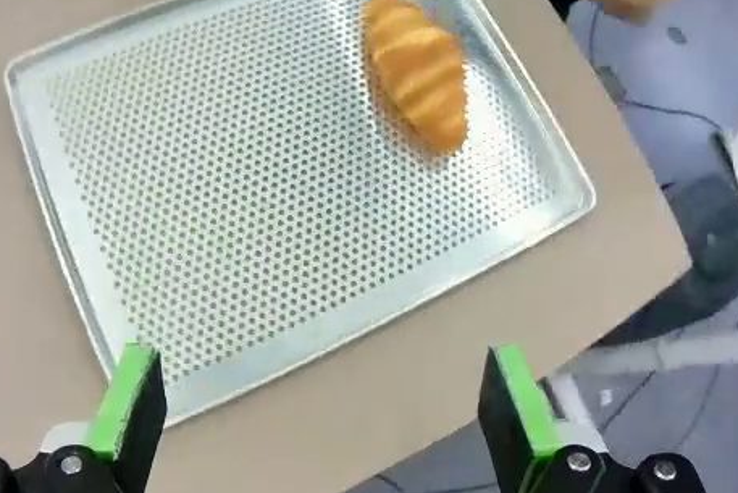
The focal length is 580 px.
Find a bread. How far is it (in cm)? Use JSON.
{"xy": [417, 70], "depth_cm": 42.7}
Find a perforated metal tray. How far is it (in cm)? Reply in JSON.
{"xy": [225, 167], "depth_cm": 42.9}
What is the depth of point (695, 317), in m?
0.98
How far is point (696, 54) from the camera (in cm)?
170.8
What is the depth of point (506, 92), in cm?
48.4
